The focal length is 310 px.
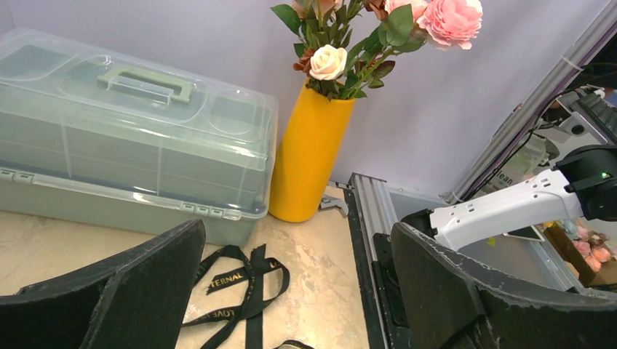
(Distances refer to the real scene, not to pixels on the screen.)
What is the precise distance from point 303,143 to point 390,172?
37.8 cm

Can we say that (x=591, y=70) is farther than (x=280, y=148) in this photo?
Yes

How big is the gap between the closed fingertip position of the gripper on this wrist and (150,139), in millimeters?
324

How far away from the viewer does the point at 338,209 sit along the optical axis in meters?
0.717

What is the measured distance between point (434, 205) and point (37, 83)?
0.839 metres

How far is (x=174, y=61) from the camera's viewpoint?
624mm

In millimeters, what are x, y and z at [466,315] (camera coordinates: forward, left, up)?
(77, -38, -35)

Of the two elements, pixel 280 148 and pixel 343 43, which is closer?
pixel 343 43

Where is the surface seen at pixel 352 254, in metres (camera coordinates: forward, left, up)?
(0.631, -0.080, -0.159)

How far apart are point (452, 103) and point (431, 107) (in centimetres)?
4.8

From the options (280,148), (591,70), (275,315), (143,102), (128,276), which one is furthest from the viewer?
(591,70)

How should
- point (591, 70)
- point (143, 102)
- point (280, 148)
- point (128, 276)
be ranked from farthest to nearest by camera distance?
point (591, 70), point (280, 148), point (143, 102), point (128, 276)

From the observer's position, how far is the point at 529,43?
0.630 metres

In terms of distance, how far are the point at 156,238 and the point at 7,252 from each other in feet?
1.604

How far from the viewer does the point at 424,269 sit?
0.343ft

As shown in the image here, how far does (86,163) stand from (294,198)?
12.92 inches

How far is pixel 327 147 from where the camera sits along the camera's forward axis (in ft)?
1.761

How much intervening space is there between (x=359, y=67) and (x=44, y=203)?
0.492 metres

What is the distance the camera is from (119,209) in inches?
17.99

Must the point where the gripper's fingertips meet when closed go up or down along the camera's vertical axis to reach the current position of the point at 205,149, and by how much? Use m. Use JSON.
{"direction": "up", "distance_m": 0.059}

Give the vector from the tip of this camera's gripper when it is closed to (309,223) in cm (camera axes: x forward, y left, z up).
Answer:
(50.7, -0.1, -7.5)

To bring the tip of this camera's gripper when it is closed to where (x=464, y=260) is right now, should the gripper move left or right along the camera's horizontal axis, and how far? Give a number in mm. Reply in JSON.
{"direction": "right", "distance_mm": 54}

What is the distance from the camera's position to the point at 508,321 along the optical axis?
61 mm

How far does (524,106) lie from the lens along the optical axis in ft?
2.289

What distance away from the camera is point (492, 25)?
1.992 ft

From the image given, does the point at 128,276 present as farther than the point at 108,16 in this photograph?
No

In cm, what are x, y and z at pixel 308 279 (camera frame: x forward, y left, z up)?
(55.4, 0.7, -18.3)
